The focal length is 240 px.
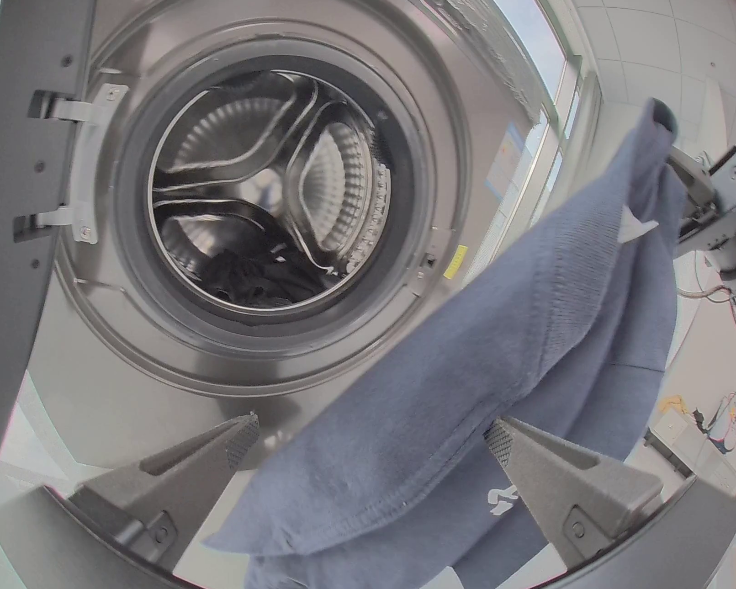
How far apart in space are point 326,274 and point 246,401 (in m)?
0.36

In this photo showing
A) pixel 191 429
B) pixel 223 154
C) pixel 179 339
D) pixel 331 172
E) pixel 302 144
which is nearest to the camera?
pixel 179 339

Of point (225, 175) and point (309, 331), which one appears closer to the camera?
point (309, 331)

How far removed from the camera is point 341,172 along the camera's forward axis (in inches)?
20.28

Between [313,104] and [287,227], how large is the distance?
0.26 meters

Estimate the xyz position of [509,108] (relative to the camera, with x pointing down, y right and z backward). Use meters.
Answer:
(-0.264, 0.200, -0.252)

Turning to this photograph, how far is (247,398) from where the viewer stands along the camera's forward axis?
0.27m

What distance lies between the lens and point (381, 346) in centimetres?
35.1

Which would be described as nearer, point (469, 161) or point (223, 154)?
point (469, 161)

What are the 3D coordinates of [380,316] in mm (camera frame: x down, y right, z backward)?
(30, 17, -328)

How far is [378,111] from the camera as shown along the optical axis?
211 mm

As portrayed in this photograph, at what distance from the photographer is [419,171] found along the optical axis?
0.811 ft

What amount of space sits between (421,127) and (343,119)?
314 millimetres

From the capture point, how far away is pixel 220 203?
39.3cm

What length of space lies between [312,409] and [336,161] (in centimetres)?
50.3

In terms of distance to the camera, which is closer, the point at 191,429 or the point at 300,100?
the point at 191,429

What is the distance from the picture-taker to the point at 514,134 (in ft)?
0.92

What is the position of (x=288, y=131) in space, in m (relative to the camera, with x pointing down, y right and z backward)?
(-0.314, -0.152, -0.388)

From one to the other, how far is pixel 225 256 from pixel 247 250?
0.189 feet

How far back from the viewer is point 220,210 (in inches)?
15.71

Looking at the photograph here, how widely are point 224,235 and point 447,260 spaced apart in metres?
0.42

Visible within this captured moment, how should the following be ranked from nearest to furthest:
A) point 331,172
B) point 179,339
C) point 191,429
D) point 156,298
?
1. point 156,298
2. point 179,339
3. point 191,429
4. point 331,172

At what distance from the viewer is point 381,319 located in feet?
1.09
